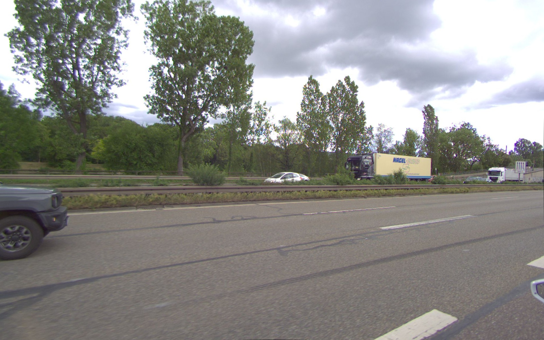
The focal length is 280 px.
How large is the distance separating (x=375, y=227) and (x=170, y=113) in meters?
35.5

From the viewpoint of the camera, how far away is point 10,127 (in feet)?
86.4

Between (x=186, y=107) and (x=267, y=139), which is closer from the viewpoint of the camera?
(x=186, y=107)

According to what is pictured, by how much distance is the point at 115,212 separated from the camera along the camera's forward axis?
30.3 feet

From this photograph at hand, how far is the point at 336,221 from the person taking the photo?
8295mm

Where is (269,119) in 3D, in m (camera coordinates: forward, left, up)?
(46.64, 0.85, 8.49)

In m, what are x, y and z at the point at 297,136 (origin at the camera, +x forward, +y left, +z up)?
(48.19, -4.14, 5.91)

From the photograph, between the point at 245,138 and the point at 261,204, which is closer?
the point at 261,204

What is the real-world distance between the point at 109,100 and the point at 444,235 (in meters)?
32.9

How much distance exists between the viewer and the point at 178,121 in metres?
36.7

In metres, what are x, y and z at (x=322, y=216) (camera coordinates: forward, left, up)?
(9.23, -1.61, -1.40)

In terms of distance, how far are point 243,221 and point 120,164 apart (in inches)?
1265

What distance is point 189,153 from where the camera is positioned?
37.1 m

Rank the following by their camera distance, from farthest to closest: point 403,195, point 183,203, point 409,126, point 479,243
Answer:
point 409,126, point 403,195, point 183,203, point 479,243

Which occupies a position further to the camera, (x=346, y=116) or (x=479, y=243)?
(x=346, y=116)

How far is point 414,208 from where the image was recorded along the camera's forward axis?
12190mm

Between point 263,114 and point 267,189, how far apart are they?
109 feet

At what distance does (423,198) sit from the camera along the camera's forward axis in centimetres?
1722

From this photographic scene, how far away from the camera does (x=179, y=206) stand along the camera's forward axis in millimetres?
11072

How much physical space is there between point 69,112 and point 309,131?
3403 cm

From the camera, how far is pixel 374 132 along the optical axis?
2664 inches

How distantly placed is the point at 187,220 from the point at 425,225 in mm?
6906

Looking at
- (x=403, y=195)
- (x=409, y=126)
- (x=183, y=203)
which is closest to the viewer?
(x=183, y=203)
